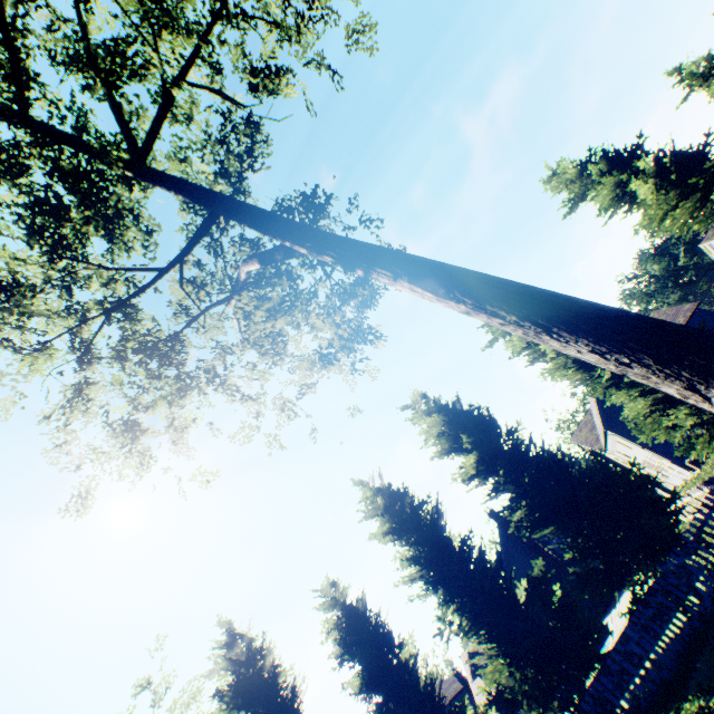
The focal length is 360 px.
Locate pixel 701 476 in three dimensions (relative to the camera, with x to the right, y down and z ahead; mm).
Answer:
(24990, 8708, 25922)

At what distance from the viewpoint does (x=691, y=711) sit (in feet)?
24.6

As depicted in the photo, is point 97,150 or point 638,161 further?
point 638,161

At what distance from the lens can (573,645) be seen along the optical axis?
37.5 ft

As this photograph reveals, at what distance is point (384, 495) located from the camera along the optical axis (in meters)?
18.1

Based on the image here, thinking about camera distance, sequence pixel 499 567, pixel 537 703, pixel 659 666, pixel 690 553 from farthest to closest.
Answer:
pixel 499 567, pixel 537 703, pixel 690 553, pixel 659 666

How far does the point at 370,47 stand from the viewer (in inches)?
379

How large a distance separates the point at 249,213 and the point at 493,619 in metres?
15.9

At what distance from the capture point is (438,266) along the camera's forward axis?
479 cm

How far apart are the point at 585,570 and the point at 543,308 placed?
1299 cm

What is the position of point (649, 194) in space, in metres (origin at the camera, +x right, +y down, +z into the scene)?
(14.25, -7.90, 17.38)

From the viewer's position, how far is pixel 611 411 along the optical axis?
3469 centimetres

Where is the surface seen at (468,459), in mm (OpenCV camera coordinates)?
(4620, 4249, 14859)

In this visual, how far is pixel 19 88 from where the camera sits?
26.7ft

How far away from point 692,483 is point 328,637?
2929cm

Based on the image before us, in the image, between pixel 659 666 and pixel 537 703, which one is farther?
pixel 537 703

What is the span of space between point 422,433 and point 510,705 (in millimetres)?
9495

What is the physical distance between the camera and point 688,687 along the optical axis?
27.2ft

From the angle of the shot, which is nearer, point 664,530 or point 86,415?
point 86,415

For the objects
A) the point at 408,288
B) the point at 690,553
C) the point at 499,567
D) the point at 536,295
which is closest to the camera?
the point at 536,295

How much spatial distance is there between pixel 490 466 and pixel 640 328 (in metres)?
12.9

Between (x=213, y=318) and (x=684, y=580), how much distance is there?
19.9 m

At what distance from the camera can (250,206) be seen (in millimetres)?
6980
